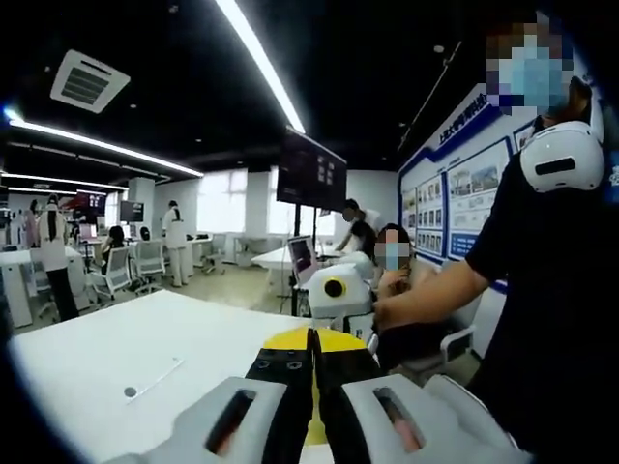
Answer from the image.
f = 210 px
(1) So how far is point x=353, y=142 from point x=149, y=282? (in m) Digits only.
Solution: 4.48
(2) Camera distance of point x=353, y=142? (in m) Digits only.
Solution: 3.65
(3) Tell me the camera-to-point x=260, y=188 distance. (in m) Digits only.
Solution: 5.08
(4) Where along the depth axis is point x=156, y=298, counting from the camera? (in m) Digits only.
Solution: 0.83
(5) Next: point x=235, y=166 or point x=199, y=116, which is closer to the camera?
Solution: point x=199, y=116
